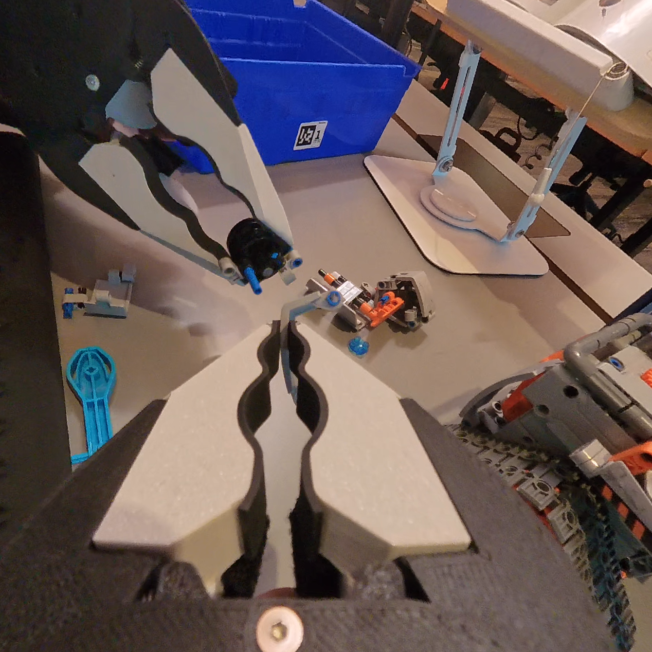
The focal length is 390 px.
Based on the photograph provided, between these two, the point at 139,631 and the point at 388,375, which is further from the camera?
the point at 388,375

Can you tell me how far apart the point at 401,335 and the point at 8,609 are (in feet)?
1.006

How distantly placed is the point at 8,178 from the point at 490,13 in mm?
421

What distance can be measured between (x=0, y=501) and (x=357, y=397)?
0.544 feet

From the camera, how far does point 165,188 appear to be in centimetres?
22.6

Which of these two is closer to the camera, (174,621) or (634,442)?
(174,621)

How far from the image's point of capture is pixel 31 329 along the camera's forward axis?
208 millimetres

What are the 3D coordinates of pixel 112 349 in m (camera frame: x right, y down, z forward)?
(-0.137, 0.016, 0.236)

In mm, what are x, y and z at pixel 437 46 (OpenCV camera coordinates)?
(569, -1459, 2322)

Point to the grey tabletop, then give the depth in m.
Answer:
(323, 208), 0.430 m

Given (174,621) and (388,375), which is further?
(388,375)

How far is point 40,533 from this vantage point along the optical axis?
5.7 cm

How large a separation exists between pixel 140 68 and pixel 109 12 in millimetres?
20

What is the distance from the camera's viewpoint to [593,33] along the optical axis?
330 mm

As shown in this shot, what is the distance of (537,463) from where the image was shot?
0.617 feet

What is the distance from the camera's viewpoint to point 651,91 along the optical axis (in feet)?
1.035

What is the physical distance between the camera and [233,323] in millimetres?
283

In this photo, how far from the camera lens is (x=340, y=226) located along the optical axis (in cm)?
41.6
